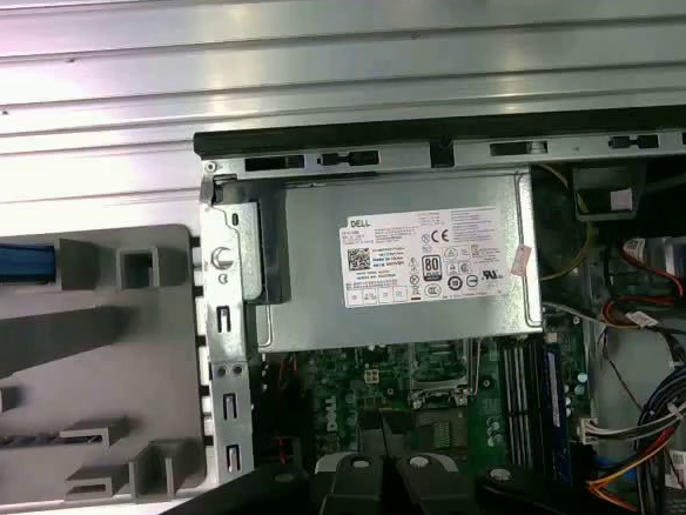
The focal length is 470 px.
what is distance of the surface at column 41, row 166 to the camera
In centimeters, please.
about 38.0 cm
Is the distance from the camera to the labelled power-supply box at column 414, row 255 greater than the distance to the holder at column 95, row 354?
no
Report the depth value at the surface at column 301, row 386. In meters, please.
about 0.354 m
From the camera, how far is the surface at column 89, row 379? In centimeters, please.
about 36.6 cm
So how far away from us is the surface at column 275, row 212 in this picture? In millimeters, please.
about 216 mm
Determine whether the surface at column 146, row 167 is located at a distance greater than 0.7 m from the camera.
no
